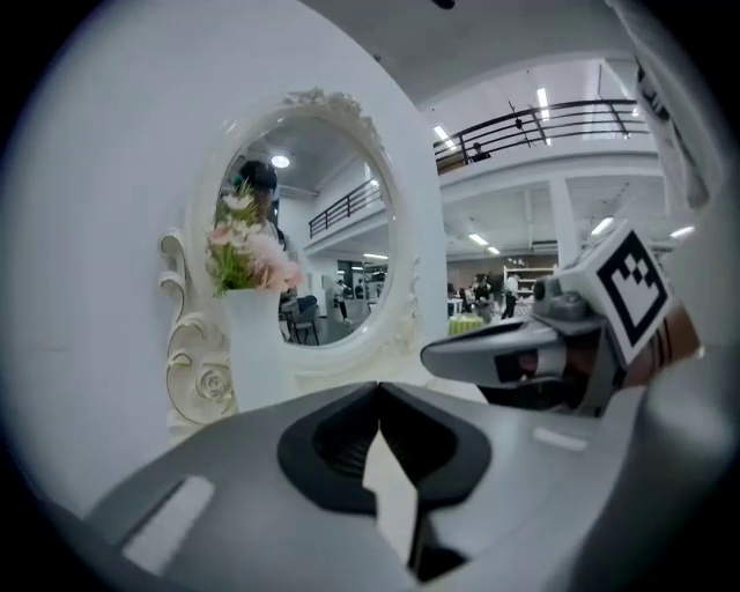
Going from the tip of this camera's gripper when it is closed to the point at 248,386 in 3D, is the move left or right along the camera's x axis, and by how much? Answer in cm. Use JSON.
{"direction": "left", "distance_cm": 16.6}

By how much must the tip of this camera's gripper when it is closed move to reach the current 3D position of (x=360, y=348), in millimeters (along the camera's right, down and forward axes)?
(-42, 76, 297)

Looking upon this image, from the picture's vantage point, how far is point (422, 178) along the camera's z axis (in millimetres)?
650

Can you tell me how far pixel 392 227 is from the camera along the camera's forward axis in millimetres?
534

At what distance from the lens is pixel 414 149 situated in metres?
0.605

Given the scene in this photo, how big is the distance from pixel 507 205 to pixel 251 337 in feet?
13.110

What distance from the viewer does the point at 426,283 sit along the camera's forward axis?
634mm

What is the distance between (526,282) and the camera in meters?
4.200

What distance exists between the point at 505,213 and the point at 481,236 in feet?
4.542

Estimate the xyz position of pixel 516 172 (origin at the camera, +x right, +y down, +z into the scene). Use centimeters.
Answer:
(202.0, -174.1, 174.6)

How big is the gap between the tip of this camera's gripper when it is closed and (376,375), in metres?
0.373

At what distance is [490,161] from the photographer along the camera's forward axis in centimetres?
194.4

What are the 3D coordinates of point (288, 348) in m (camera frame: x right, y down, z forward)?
(-0.159, 0.100, 0.297)

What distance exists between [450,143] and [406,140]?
3454 mm

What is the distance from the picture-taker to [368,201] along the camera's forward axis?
3844 millimetres

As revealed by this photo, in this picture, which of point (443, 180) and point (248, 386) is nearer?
point (248, 386)

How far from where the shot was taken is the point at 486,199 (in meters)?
2.457

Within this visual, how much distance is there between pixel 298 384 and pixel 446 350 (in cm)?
31.3

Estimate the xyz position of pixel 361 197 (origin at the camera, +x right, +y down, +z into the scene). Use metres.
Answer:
(-0.313, -2.406, 3.926)

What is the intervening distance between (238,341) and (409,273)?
0.470 meters

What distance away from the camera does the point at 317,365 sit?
32.8cm

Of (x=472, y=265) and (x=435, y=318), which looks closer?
(x=435, y=318)

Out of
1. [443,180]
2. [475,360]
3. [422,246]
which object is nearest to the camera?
[475,360]

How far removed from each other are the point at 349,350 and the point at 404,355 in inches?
8.63

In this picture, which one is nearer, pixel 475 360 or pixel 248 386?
pixel 475 360

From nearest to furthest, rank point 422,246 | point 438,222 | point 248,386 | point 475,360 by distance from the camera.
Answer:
point 475,360 → point 248,386 → point 422,246 → point 438,222

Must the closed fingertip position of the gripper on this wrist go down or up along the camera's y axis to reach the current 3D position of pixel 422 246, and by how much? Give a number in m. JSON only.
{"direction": "up", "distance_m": 0.231}
